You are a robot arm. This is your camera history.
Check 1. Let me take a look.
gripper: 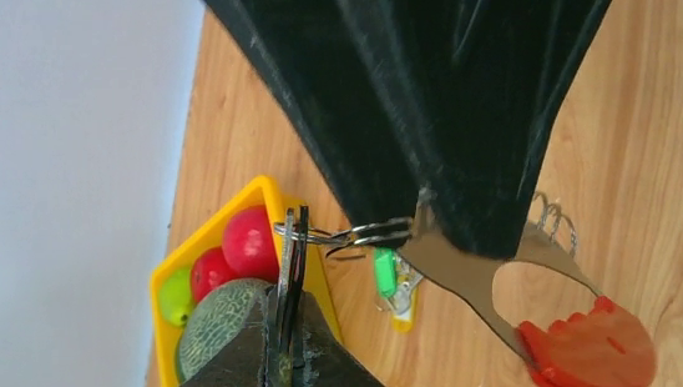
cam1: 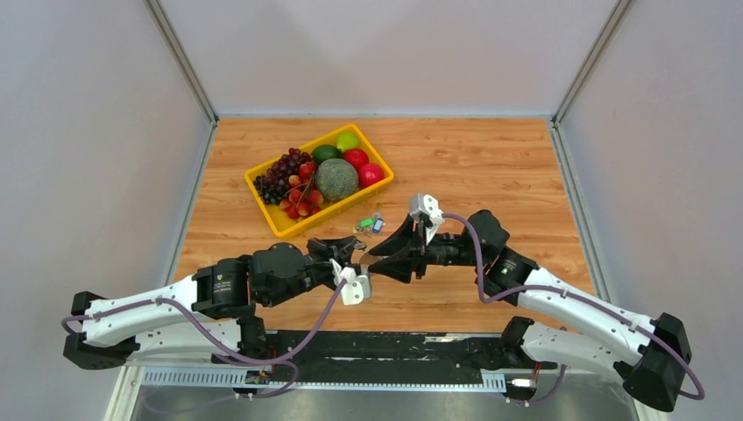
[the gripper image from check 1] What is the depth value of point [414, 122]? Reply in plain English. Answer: About 3.6 inches.
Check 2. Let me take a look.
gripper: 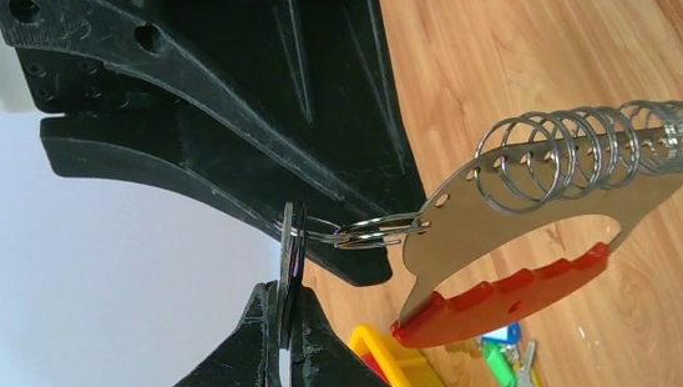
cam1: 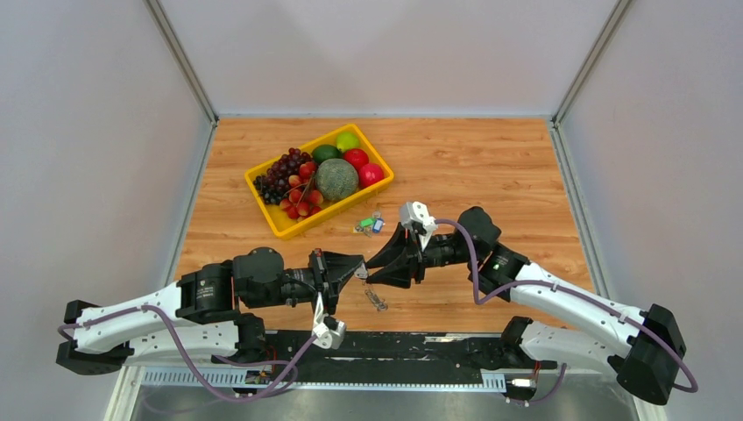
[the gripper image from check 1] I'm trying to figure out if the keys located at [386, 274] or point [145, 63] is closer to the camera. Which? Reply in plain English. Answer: It looks like the keys located at [386, 274] is nearer.
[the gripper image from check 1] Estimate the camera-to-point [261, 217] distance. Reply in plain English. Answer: I'd say 20.3 inches.
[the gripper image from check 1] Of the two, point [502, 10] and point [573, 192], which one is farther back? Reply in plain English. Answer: Point [573, 192] sits farther back.
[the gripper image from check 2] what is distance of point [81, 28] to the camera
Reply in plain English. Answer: I'd estimate 5.3 inches.
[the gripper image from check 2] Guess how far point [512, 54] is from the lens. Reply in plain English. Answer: Depth: 18.9 inches.
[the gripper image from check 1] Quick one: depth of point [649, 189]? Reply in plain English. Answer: It's roughly 13.9 inches from the lens.
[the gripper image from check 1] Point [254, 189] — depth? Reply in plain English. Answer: Maybe 20.9 inches.
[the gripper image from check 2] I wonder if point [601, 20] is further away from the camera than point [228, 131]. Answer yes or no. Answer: Yes.
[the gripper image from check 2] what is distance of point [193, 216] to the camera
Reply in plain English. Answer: Depth: 34.7 inches.
